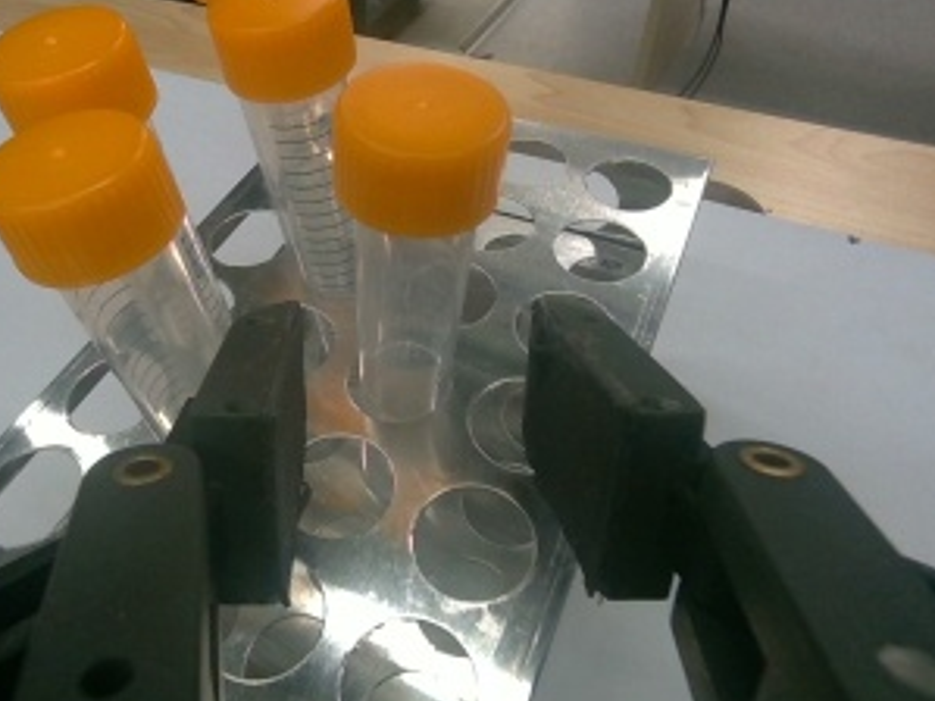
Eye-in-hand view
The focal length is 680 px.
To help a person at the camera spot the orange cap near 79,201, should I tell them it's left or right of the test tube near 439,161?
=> left
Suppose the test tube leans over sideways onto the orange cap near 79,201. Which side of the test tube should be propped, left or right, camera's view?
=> left
